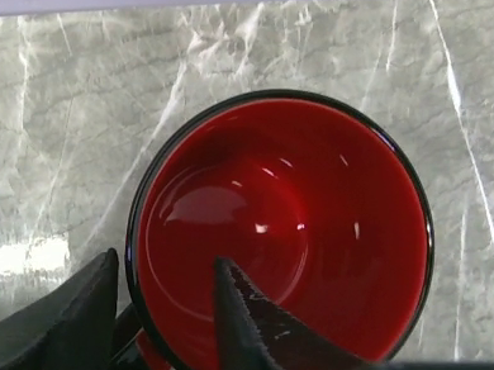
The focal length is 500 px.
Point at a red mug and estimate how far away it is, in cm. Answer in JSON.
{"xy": [283, 235], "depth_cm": 20.2}
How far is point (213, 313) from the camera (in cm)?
20.3
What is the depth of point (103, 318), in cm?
12.2
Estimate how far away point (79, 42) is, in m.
0.216
